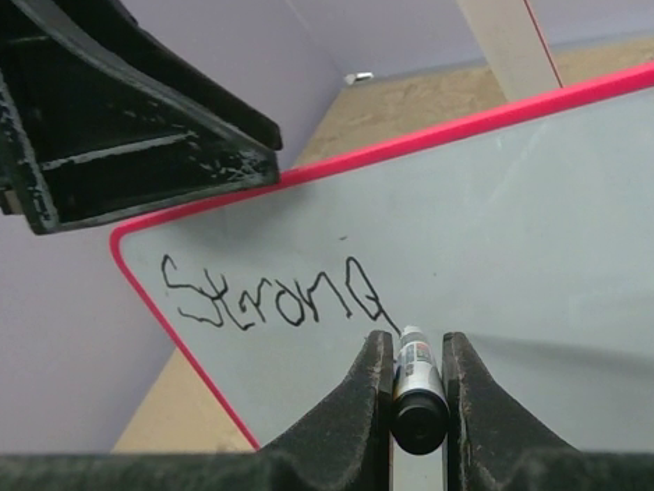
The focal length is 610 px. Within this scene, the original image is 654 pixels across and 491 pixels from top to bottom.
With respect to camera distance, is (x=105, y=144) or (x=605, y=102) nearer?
(x=605, y=102)

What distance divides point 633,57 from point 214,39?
1.711ft

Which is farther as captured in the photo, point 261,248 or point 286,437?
point 261,248

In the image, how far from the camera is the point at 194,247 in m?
0.323

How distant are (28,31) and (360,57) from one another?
75.4 centimetres

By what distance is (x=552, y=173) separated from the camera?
20.5 cm

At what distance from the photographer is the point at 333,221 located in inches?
10.49

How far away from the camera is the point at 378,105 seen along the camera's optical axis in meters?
0.843

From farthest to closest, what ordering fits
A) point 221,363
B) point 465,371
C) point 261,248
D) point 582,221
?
point 221,363 → point 261,248 → point 582,221 → point 465,371

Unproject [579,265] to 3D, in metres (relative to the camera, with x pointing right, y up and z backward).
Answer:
(0.095, -0.007, -0.216)

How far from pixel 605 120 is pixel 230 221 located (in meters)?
0.178

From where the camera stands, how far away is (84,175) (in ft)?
0.766

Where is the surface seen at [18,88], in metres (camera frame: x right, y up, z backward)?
(-0.098, 0.050, -0.216)

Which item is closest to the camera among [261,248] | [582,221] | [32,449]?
[582,221]

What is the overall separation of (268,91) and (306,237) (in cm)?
65.2

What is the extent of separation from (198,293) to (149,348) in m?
0.477

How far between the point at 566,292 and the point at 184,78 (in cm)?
19.1

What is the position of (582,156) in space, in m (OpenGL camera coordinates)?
(0.086, 0.030, -0.196)

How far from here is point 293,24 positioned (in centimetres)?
91.5

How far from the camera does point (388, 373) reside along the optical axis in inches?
4.49

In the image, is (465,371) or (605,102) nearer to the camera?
(465,371)

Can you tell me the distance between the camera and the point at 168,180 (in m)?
0.238

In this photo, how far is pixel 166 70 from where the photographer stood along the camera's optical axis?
0.286 meters
